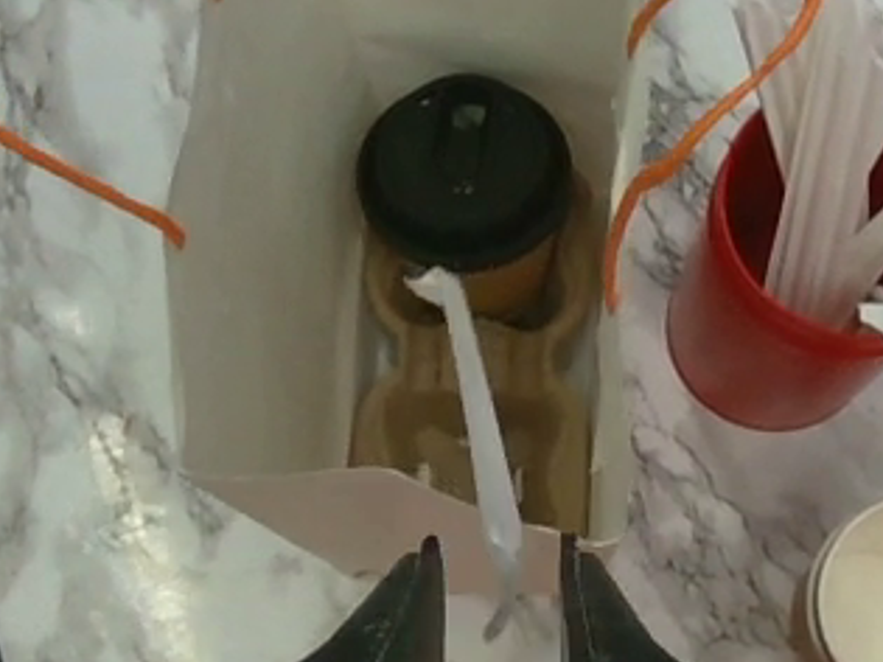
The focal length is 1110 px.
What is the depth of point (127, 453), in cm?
54.2
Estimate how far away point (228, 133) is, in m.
0.32
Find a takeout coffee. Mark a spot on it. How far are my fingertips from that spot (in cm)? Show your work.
Where the fingertips would meet: at (500, 575), depth ≈ 14.9 cm
Takeout coffee: at (461, 172), depth ≈ 44.3 cm
Ahead = object depth - fingertip depth = 44.3 - 14.9 = 29.4 cm
Right of the fingertips ≈ -2.8 cm
Down from the fingertips ≈ -12.3 cm
Distance = √(ahead² + right² + down²) = √(29.4² + (-2.8)² + (-12.3)²) = 32.0 cm
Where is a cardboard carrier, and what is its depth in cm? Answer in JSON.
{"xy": [430, 382], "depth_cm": 50.8}
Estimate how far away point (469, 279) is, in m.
0.45
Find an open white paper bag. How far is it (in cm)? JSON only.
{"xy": [318, 32], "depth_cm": 38.3}
